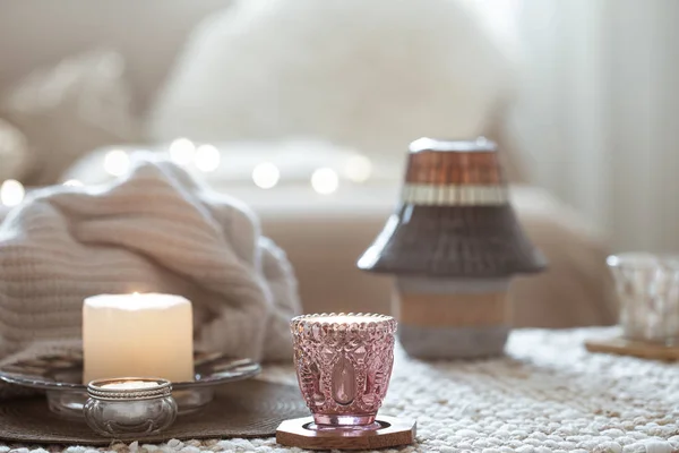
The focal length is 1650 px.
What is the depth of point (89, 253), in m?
1.391
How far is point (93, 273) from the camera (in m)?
1.374
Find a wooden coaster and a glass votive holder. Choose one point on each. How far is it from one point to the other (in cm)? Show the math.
Wooden coaster: at (346, 437), depth ≈ 110.5 cm
Glass votive holder: at (343, 366), depth ≈ 112.3 cm
Gap across the image ≈ 4.6 cm
Depth gap = 112.3 − 110.5 = 1.8 cm
Distance = √(gap across the image² + depth gap²) = √(4.6² + 1.8²) = 4.9 cm
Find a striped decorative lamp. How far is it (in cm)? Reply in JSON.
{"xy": [453, 251], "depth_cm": 150.0}
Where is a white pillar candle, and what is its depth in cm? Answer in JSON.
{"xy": [138, 336], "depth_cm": 124.7}
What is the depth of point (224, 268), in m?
1.406
